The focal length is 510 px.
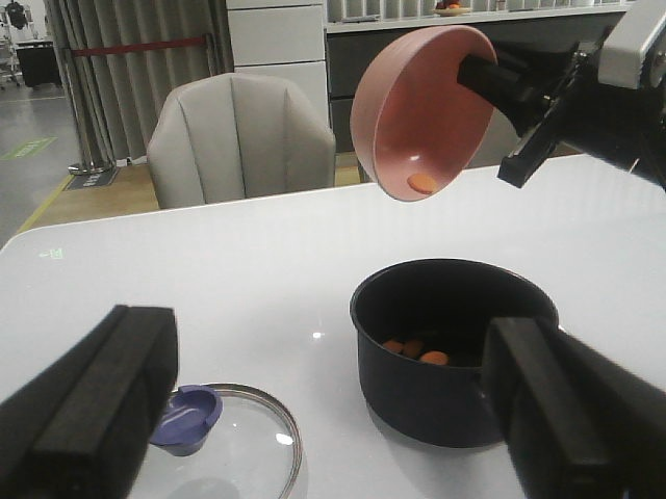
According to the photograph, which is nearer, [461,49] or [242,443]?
[461,49]

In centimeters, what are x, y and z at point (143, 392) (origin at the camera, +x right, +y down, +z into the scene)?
(-3.5, 3.0, 9.4)

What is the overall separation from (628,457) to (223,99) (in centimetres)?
142.7

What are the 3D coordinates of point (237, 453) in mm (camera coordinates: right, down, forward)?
(-78, 185, 417)

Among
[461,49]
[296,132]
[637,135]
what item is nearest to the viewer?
[637,135]

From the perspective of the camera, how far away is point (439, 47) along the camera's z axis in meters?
0.38

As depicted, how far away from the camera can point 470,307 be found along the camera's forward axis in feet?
1.67

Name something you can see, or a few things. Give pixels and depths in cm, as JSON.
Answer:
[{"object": "pot", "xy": [416, 395], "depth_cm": 38.8}, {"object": "lid", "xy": [240, 457], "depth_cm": 41.4}, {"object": "beige chair", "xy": [234, 136], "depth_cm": 142.0}]

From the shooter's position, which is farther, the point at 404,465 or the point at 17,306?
the point at 17,306

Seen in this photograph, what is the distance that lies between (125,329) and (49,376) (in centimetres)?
1.7

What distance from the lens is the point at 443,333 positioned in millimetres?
530

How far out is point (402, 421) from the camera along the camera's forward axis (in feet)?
1.35

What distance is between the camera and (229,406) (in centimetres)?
46.6

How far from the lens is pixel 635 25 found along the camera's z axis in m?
0.31

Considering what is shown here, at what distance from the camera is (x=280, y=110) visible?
4.592 feet

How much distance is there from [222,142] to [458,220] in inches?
31.75

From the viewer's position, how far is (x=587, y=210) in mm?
822

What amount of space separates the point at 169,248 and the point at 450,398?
53.0 cm
